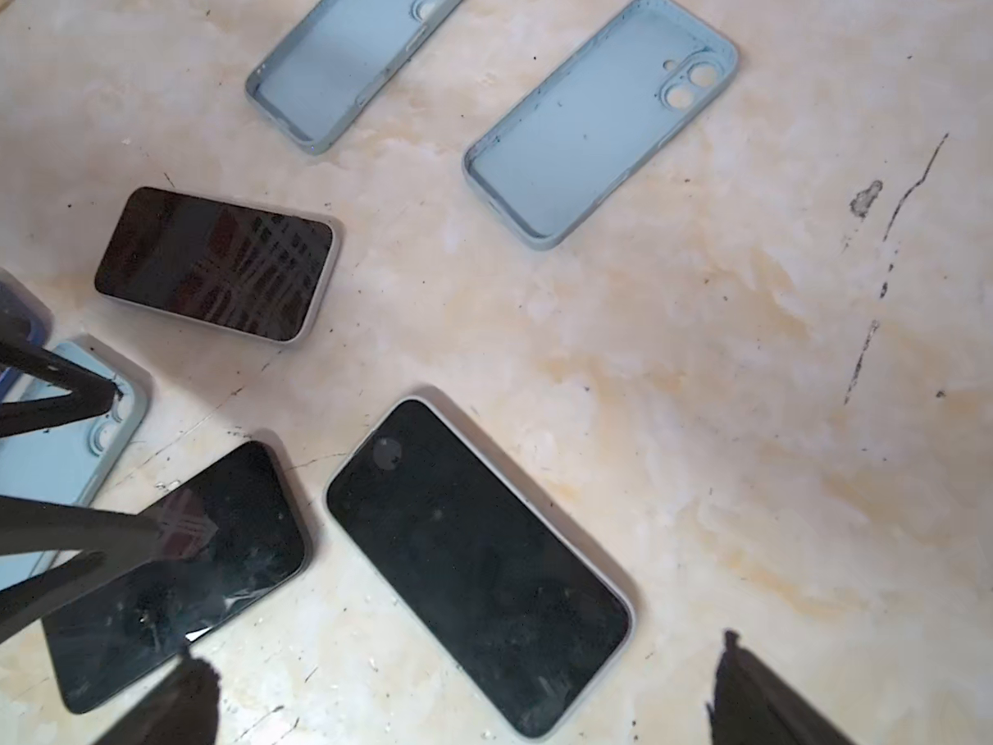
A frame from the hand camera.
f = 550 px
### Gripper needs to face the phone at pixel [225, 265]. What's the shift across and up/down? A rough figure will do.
Left 13 cm and up 0 cm

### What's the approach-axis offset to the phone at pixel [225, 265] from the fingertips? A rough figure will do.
~25 cm

